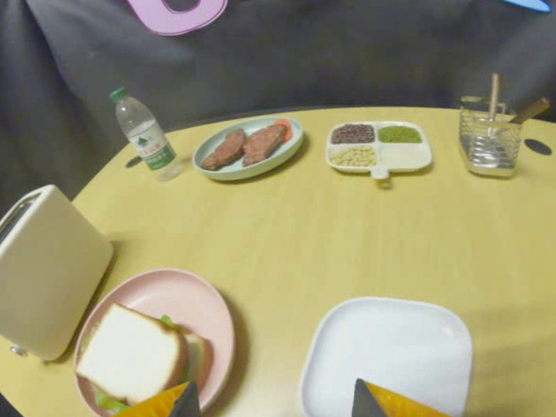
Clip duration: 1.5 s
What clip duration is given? The clip duration given is 1.5 s.
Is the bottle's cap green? Yes, the bottle has a green cap.
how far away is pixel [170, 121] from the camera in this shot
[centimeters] 86.1
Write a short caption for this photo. Food and dishes on a yellow table
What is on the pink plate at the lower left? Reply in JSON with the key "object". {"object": "sandwich"}
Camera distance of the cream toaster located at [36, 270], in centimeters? 29.2
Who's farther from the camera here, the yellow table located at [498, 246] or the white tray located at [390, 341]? yellow table
